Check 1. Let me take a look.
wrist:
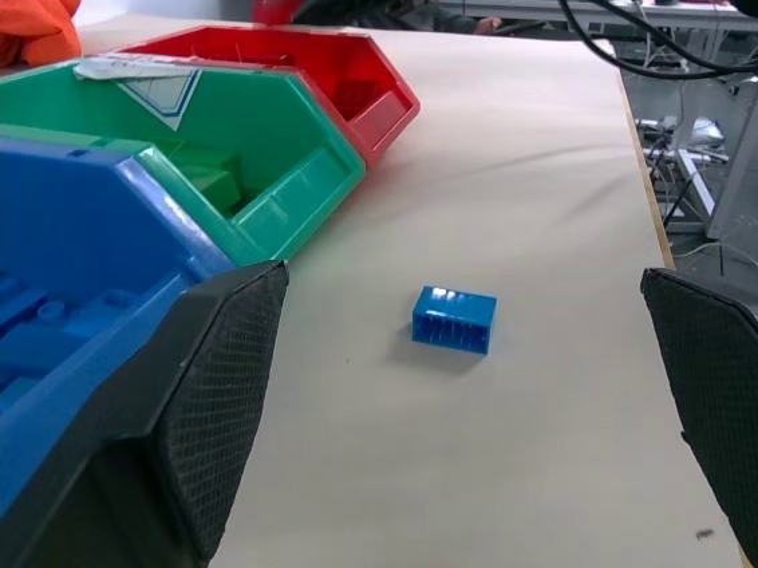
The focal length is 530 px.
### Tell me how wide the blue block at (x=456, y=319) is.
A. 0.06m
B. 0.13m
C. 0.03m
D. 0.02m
C

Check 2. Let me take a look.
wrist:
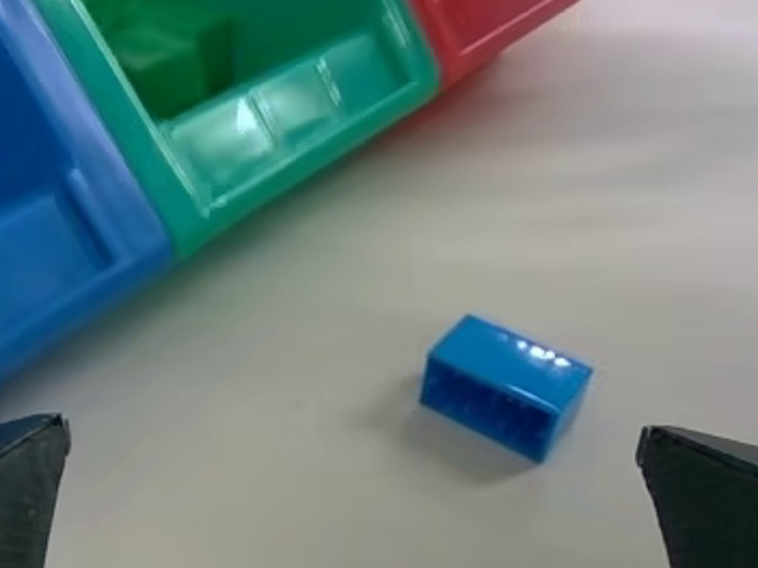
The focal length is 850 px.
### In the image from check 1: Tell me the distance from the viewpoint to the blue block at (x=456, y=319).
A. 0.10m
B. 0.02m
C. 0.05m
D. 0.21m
D

